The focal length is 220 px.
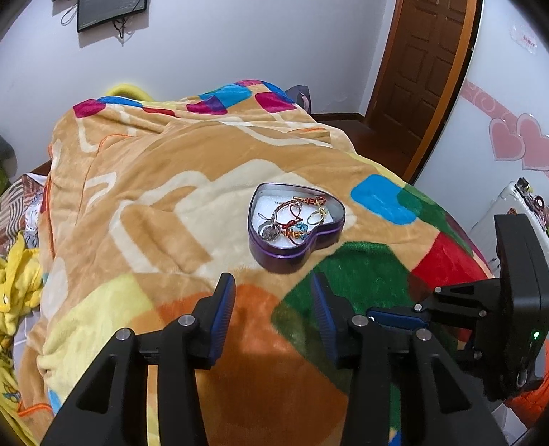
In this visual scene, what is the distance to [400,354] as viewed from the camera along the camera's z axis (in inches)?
2.43

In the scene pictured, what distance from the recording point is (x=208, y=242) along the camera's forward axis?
218 mm

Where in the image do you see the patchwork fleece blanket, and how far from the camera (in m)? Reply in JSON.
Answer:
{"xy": [148, 193], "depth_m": 0.246}

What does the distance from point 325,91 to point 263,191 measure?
179.2cm

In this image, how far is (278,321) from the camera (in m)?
0.165

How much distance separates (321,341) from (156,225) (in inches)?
7.82

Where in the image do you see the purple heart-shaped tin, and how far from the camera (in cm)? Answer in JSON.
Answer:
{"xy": [295, 225], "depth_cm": 21.6}

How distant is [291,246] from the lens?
0.191 m

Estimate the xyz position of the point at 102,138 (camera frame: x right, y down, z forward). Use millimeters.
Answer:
(-398, -196, 367)

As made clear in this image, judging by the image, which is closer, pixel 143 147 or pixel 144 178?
pixel 144 178

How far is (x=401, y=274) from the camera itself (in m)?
0.203

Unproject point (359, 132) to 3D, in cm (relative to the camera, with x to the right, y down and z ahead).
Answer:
(79.8, -85.7, 184.5)

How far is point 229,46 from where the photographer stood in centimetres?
100.3

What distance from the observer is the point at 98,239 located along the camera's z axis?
0.199m

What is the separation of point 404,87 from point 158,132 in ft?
6.374

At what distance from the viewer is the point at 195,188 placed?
0.262 m

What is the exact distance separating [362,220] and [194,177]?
21.8 cm

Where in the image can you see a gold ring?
(315, 217)

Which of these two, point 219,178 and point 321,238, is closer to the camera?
point 321,238

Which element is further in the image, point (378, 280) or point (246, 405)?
point (378, 280)
